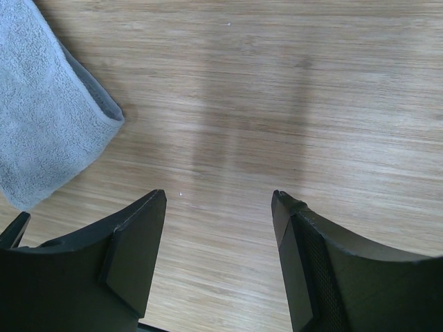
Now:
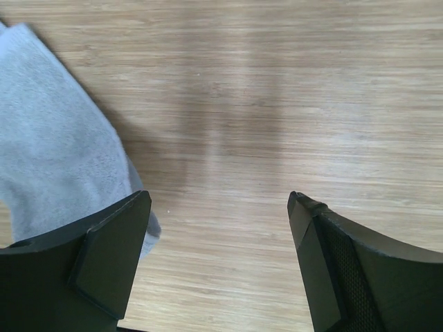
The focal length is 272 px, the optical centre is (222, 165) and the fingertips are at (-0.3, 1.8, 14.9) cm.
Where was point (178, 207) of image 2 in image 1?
[192, 190]
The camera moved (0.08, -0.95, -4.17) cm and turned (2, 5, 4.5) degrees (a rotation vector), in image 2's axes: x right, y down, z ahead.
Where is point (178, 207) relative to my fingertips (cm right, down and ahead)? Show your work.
Same point in image 1: (192, 190)
Lens distortion: small
Corrected for the turn = (192, 190) rotated by (-2, -5, -4.5) degrees = (170, 203)
Shift in x = 170 - 178 = -8 px, too small to triangulate
Depth ≈ 24.2 cm
Right of the camera = (x - centre x) · depth / focal length = (178 - 222) · 24.2 / 272 = -3.9 cm
Down from the camera = (y - centre y) · depth / focal length = (207 - 165) · 24.2 / 272 = 3.7 cm
Offset = (right, down, depth) - fingertips = (-3.9, 3.7, 24.2) - (-0.3, 1.8, 14.9) = (-3.6, 1.9, 9.3) cm
Would closing now pinch that exact spot? no
